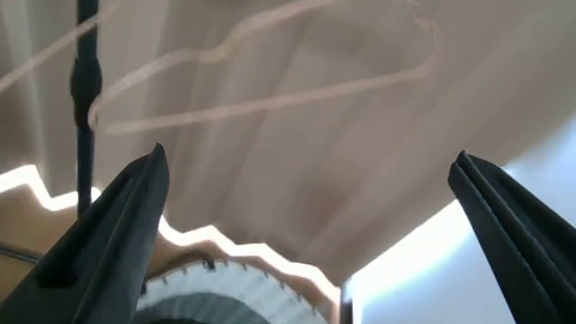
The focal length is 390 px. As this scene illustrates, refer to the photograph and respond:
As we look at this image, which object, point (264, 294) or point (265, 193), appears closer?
point (264, 294)

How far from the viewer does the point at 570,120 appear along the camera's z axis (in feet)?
2.381

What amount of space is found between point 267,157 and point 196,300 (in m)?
0.387

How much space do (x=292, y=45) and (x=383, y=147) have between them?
359 millimetres

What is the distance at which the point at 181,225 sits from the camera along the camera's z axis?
3.942 feet

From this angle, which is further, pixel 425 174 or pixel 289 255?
pixel 289 255

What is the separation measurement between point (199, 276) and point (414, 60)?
58.1 cm

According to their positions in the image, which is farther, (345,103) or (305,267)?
(305,267)

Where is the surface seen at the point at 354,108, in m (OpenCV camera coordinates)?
(0.145, -0.114, 0.855)

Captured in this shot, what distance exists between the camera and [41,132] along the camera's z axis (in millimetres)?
975

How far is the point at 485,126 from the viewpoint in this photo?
85.2cm

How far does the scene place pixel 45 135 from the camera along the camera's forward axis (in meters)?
0.986

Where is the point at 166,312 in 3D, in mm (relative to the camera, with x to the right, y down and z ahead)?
(-273, 339, 855)

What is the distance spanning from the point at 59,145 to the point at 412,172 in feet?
3.016

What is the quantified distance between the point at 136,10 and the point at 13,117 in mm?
486

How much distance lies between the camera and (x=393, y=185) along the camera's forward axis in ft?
3.458

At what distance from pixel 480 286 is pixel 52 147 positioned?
3.559ft

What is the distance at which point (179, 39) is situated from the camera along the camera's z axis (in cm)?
72.9

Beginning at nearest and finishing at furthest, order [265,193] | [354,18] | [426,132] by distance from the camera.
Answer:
1. [354,18]
2. [426,132]
3. [265,193]

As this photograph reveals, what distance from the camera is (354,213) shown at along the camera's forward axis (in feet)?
3.879

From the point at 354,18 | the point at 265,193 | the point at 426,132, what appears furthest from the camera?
the point at 265,193

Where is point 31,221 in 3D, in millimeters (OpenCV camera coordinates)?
(-680, 158, 1016)

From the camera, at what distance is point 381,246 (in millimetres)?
1149
